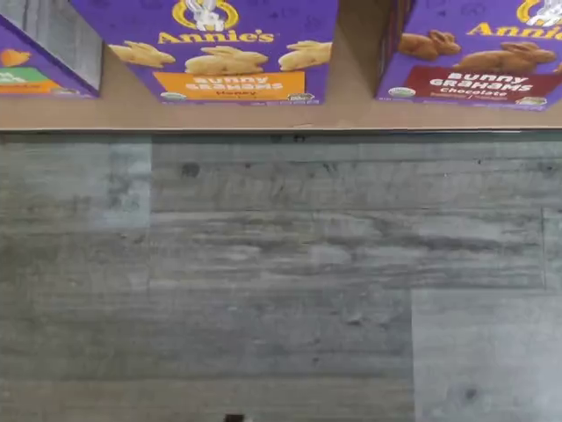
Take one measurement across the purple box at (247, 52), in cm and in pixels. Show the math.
Actual size ≈ 13.4 cm
Endpoints: (115, 52), (330, 52)
Apparent size = 330 - 115 = 215 px
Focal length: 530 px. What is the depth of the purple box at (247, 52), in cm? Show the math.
Depth = focal length · actual size / apparent size = 530 · 13.4 / 215 = 33.0 cm
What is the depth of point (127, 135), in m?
0.518
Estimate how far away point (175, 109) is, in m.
0.449
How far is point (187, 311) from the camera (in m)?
0.502
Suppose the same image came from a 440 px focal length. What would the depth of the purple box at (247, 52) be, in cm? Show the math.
Depth = focal length · actual size / apparent size = 440 · 13.4 / 215 = 27.4 cm
